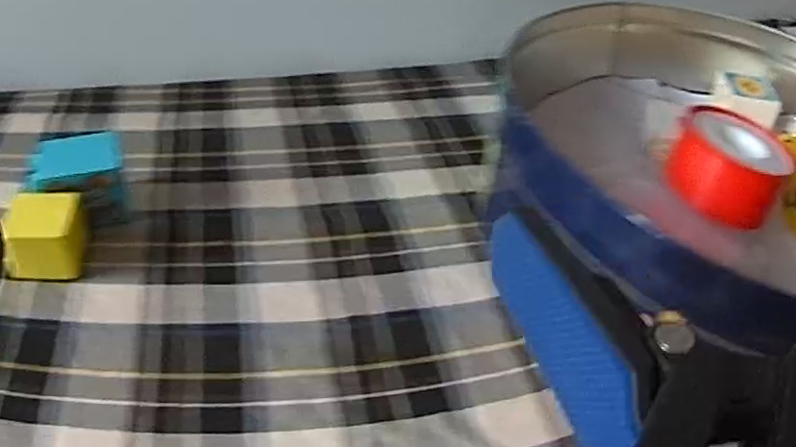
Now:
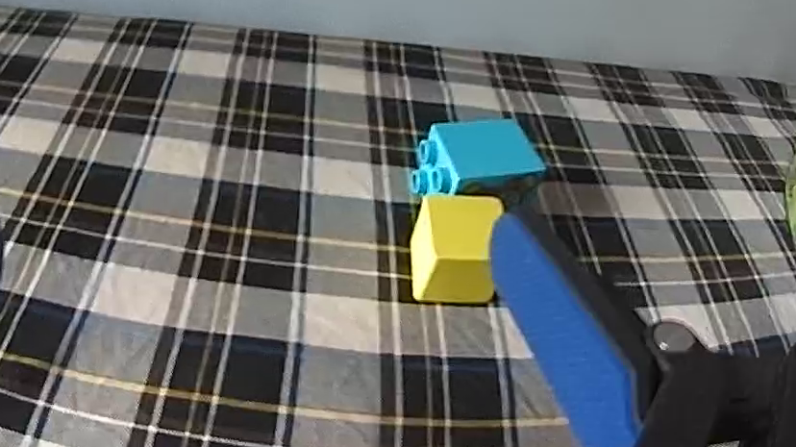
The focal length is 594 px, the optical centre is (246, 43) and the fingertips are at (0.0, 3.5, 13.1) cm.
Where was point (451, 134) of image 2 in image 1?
[54, 148]
